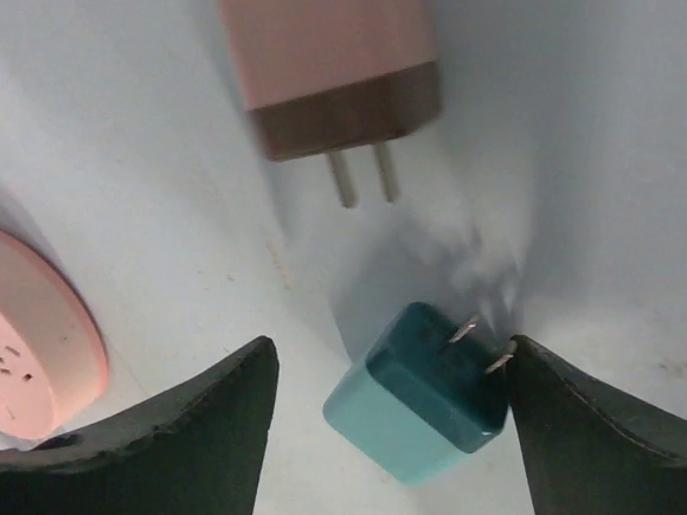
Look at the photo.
If this photo were rotated 180 degrees, which would then sit nearer the top edge, the teal plug or the pink-and-brown adapter?
A. the pink-and-brown adapter
B. the teal plug
B
Ranking the objects by how close they appear to the image's bottom edge, closest first, does the pink-and-brown adapter rank above the teal plug?
A. yes
B. no
B
